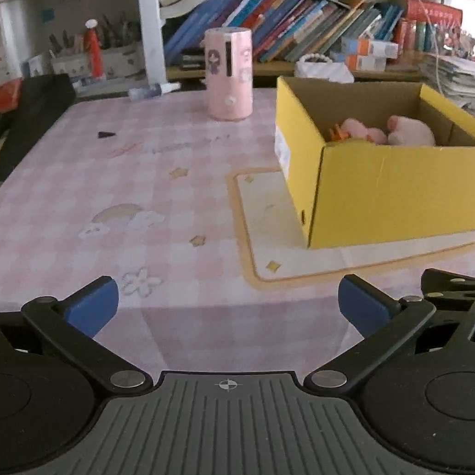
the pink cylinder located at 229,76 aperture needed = 8.4 cm.
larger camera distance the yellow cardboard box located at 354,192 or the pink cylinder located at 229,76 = The pink cylinder.
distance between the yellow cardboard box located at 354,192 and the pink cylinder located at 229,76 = 35.8 cm.
